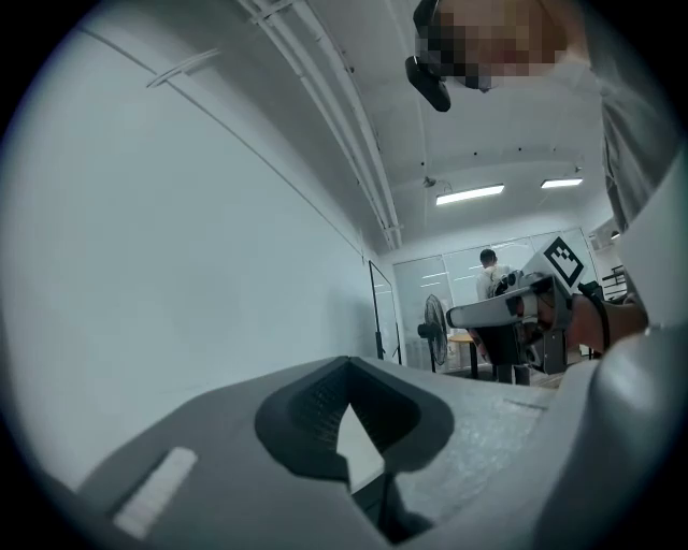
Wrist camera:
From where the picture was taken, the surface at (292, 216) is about 972 millimetres away.
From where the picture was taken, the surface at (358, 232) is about 2394 millimetres away.
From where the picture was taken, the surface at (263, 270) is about 693 millimetres away.
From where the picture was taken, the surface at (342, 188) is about 2137 millimetres away.
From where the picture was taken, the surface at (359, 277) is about 1994 millimetres away.
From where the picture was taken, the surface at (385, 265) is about 3504 millimetres away.
